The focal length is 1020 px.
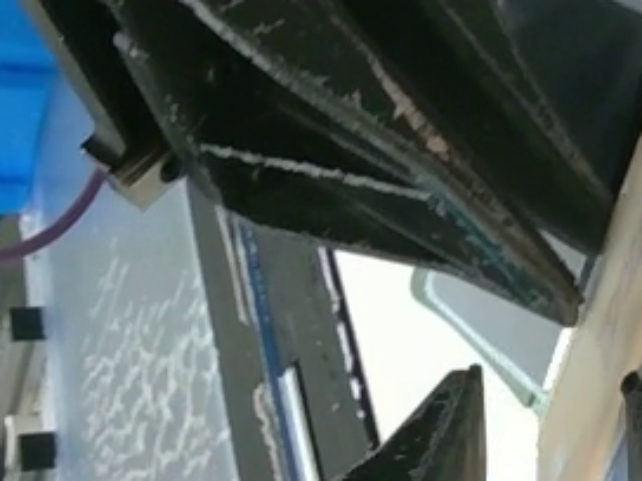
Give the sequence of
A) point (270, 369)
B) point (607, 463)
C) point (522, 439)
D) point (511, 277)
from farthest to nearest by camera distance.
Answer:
point (270, 369), point (522, 439), point (511, 277), point (607, 463)

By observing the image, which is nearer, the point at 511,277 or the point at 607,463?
the point at 607,463

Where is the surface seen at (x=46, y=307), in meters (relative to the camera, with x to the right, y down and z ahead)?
(-0.202, 0.052, 0.846)

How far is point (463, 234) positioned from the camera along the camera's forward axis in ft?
0.630

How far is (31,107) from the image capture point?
0.861 m

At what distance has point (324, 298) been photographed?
35.4 cm

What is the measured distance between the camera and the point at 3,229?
1036mm

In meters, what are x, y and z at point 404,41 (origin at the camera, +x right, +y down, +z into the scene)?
(0.016, -0.037, 0.192)

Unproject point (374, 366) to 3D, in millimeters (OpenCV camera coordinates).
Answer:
(17, 39, 318)

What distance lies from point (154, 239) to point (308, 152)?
13.96 inches

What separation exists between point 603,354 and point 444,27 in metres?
0.065

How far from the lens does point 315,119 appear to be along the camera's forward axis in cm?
20.1

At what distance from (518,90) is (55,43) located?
0.086m

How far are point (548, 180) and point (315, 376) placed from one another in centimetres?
18.3

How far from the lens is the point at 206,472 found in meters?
0.465

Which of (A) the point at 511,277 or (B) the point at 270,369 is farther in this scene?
(B) the point at 270,369

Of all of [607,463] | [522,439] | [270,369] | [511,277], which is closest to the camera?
[607,463]

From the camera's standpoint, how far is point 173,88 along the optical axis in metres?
0.198

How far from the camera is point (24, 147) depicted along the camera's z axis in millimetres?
898

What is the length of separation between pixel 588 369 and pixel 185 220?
0.337 meters

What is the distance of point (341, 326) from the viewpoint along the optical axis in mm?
341

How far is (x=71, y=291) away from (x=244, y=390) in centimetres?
36.4
